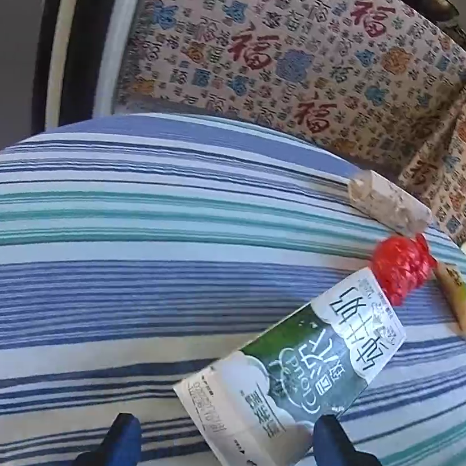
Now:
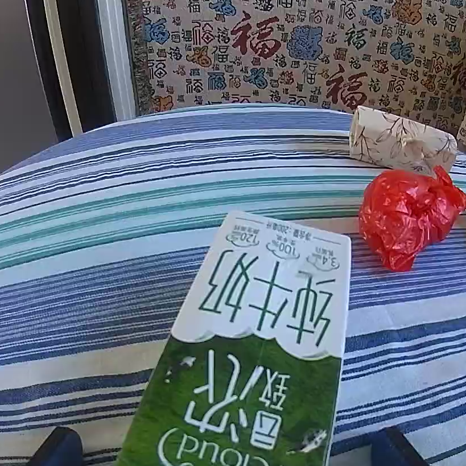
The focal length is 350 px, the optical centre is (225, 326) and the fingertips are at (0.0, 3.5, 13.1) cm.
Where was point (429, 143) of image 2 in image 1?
[414, 212]
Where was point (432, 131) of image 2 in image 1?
[417, 203]
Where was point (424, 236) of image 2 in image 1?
[412, 286]
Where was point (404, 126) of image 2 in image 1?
[400, 196]
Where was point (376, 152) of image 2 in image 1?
[375, 209]
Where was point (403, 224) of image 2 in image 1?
[405, 277]
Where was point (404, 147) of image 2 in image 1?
[397, 211]
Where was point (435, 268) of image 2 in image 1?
[410, 305]
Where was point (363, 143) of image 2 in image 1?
[368, 201]
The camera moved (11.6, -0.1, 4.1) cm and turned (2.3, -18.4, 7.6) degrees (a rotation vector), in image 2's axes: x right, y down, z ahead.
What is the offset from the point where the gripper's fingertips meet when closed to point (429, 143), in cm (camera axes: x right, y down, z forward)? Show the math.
In image 1: (414, 212)
Lens distortion: large, but it mostly cancels out here
With the camera's turn undone = (414, 212) rotated by (-2.3, 18.4, -7.6) degrees = (569, 160)
Shift in x = 569 - 429 = 140 px
Pixels from centre = 569 - 225 = 344 px
Depth = (focal length * move right - pixels from centre * move ahead) / shift = (350 * 11.6 - 344 * 4.1) / 140 = (4060 - 1410.4) / 140 = 2649.6 / 140 = 18.9 cm
Right of the camera ≈ 14.3 cm
Down from the camera ≈ -12.8 cm
Offset = (right, down, depth) - fingertips = (14.3, -12.8, 18.9) - (0.0, 3.5, 13.1) = (14.3, -16.3, 5.8) cm
Would the fingertips close on that exact spot? no
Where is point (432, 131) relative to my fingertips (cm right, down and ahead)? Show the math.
In image 1: (417, 203)
Lens distortion: large, but it mostly cancels out here
With the camera's turn undone = (417, 203) rotated by (-2.3, 18.4, -7.6) degrees = (571, 149)
Shift in x = 571 - 432 = 139 px
Pixels from centre = 571 - 225 = 346 px
Depth = (focal length * move right - pixels from centre * move ahead) / shift = (350 * 11.6 - 346 * 4.1) / 139 = (4060 - 1418.6) / 139 = 2641.4 / 139 = 19.0 cm
Right of the camera ≈ 14.9 cm
Down from the camera ≈ -14.0 cm
Offset = (right, down, depth) - fingertips = (14.9, -14.0, 19.0) - (0.0, 3.5, 13.1) = (14.9, -17.5, 5.9) cm
Would the fingertips close on that exact spot? no
